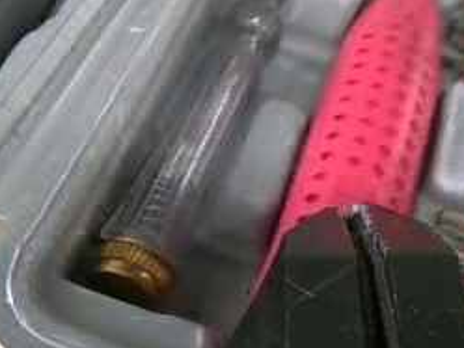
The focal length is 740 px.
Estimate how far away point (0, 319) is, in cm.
10.0
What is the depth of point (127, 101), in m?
0.13
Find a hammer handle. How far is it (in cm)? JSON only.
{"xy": [373, 131], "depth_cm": 13.5}
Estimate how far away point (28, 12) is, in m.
0.13
